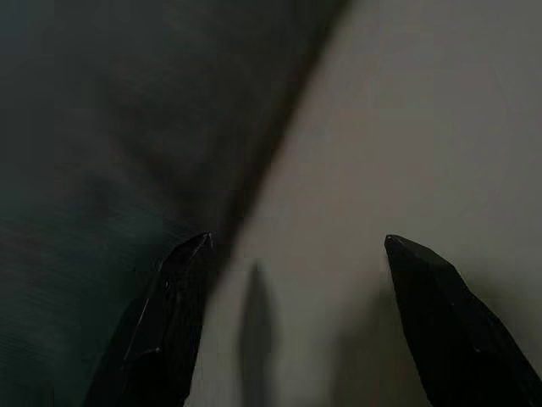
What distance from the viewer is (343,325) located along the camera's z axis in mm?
126

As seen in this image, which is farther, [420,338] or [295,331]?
[295,331]

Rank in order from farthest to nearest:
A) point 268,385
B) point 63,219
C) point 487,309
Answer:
point 268,385 > point 63,219 > point 487,309

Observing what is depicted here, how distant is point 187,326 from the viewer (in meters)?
0.080

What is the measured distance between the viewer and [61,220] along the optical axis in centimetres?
9.7

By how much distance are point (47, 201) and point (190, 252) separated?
0.044 metres

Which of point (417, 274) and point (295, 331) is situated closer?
point (417, 274)

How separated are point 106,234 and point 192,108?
0.057 m

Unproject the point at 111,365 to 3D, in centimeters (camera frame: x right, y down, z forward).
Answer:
(-3.0, 3.1, 6.3)

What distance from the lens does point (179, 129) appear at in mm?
127

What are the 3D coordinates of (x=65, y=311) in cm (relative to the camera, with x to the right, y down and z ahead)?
(-5.7, 3.1, 9.5)

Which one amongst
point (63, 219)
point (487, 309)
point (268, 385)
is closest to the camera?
point (487, 309)

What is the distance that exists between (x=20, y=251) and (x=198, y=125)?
72 millimetres

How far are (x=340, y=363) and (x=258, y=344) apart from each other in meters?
0.035

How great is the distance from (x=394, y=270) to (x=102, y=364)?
8.0 cm

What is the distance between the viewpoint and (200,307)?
91 mm

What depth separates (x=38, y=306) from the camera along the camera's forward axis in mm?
92

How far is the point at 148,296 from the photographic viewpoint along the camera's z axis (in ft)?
0.250

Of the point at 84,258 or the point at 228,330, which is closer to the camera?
the point at 84,258

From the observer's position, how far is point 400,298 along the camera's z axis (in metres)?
0.099

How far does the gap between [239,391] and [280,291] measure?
0.042 m

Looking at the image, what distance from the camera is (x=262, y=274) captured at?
15.4 centimetres

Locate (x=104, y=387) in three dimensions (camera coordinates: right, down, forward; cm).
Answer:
(-2.9, 3.3, 6.1)
